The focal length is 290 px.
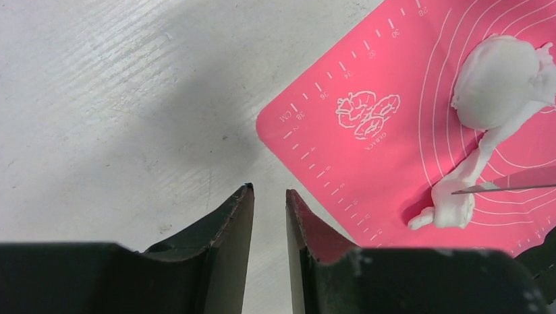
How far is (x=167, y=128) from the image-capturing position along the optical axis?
0.540 feet

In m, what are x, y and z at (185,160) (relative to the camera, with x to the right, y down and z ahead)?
(-0.055, 0.002, 0.174)

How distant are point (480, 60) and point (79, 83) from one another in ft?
0.79

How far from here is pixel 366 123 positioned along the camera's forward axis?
0.20m

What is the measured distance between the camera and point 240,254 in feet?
0.35

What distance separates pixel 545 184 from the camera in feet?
0.87

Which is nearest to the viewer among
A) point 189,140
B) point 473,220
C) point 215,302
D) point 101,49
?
point 215,302

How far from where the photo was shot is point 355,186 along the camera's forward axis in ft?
0.70

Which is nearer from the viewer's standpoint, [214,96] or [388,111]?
[214,96]

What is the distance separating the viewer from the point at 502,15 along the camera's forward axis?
0.19m

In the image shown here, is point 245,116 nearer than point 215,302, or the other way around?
point 215,302

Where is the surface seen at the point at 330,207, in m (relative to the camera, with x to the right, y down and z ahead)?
(0.038, 0.037, 0.214)

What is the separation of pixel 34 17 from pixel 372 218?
23.7 cm

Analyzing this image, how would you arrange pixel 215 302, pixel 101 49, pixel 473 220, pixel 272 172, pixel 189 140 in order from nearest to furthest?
1. pixel 215 302
2. pixel 101 49
3. pixel 189 140
4. pixel 272 172
5. pixel 473 220

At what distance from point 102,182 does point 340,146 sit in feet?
0.48

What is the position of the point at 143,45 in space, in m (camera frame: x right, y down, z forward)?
(-0.068, -0.056, 0.147)

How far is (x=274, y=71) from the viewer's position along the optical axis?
16.8 cm

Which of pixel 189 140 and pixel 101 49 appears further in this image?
pixel 189 140

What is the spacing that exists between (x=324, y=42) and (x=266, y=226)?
0.415 ft

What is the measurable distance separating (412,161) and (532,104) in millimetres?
101

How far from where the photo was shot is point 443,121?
0.694ft

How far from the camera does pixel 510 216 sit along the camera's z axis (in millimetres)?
272

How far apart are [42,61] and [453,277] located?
0.18 metres
